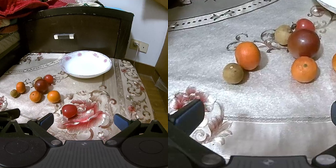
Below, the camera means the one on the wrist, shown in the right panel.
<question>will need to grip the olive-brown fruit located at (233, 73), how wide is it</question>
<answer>2.5 cm</answer>
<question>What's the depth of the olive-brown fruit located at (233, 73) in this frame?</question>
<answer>21.9 cm</answer>
